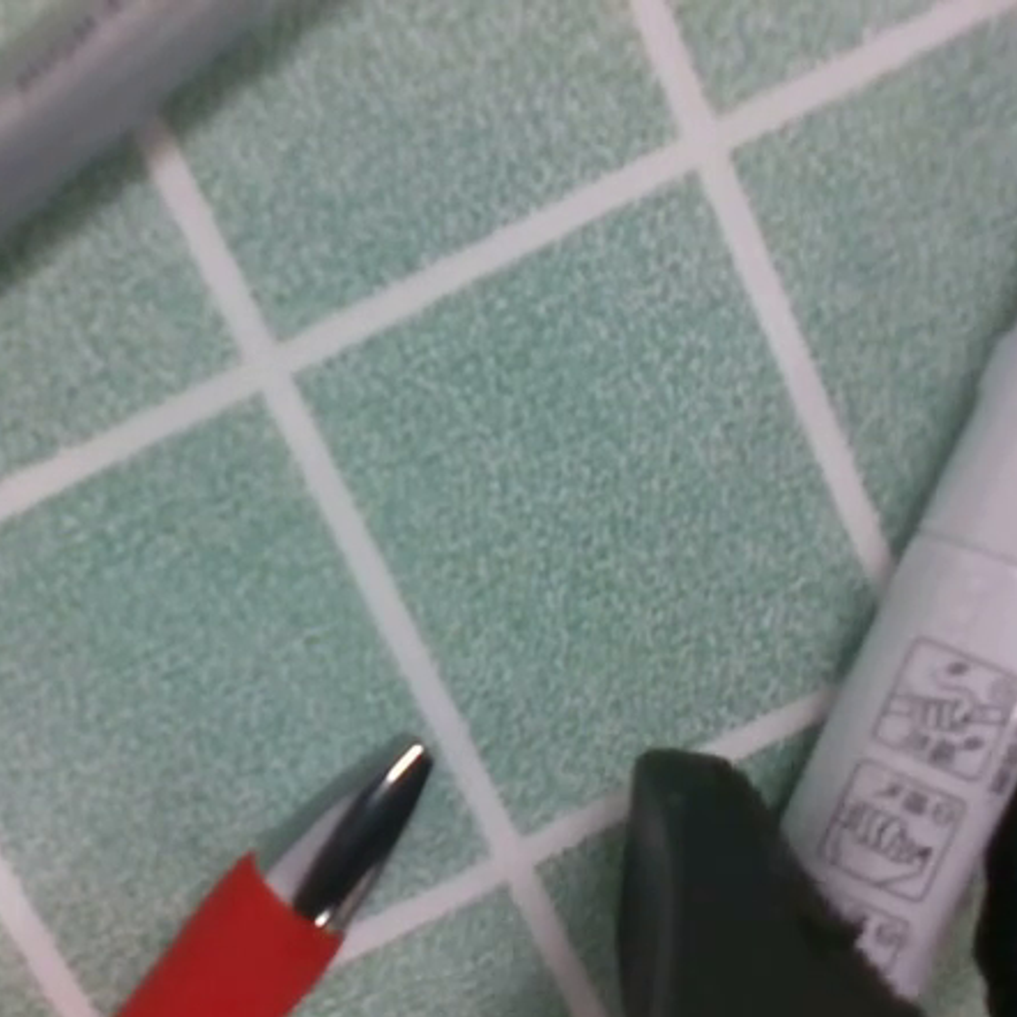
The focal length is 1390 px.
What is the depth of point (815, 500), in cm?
11.5
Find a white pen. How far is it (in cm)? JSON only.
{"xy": [958, 668], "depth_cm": 10.9}
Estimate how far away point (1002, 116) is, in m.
0.111
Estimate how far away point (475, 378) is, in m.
0.111
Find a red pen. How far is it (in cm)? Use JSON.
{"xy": [233, 967], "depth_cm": 10.9}
